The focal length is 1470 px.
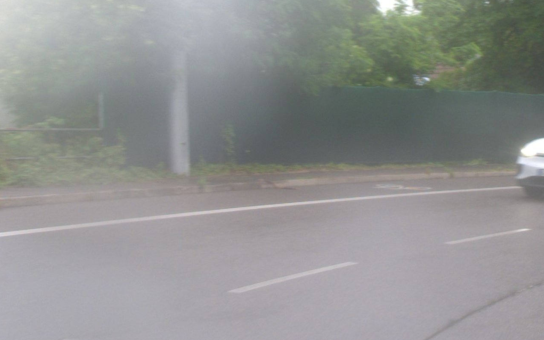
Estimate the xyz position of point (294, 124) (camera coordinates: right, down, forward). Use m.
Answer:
(0.47, -0.93, 29.95)

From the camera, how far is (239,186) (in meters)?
25.4

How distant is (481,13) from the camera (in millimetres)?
39821

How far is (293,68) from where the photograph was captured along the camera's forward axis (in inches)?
1170

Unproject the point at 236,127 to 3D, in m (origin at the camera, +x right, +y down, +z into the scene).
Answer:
(-0.68, -0.81, 28.04)

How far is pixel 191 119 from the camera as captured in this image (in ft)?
85.5

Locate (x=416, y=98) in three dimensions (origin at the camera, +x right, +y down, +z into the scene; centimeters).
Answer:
(329, -163, 3334)

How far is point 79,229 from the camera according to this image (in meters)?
17.7

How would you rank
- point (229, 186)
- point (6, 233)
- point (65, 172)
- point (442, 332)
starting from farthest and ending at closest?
point (229, 186) → point (65, 172) → point (6, 233) → point (442, 332)

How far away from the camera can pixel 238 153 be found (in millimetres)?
28108

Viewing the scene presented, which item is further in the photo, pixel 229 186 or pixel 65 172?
pixel 229 186

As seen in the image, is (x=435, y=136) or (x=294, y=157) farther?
(x=435, y=136)

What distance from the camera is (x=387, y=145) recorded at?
1284 inches

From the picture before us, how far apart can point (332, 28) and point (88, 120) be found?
5.83 meters

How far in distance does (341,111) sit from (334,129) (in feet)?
1.53

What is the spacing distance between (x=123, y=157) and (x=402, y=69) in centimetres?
1134

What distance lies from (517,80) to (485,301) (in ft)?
96.6

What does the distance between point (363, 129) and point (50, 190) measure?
1157 cm

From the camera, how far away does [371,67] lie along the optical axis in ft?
98.6

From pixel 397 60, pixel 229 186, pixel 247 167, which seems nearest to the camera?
pixel 229 186

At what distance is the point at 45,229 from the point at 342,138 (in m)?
14.4

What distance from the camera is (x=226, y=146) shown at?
27754 mm

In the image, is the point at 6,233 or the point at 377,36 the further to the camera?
the point at 377,36
